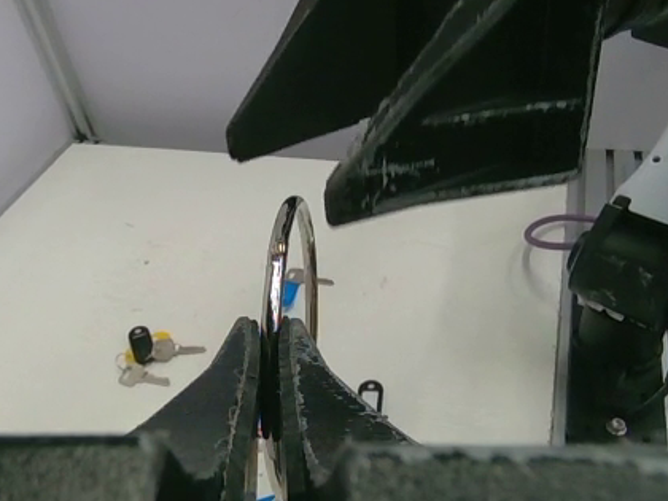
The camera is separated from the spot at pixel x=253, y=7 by 76.2 cm.
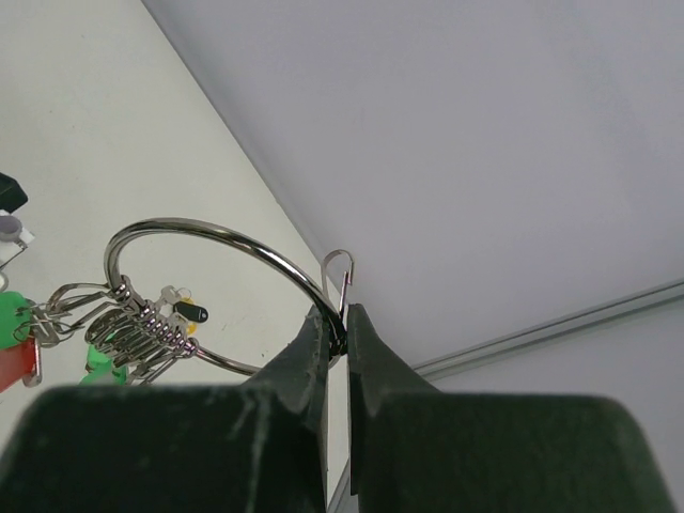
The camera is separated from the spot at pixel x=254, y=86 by 75.0 cm.
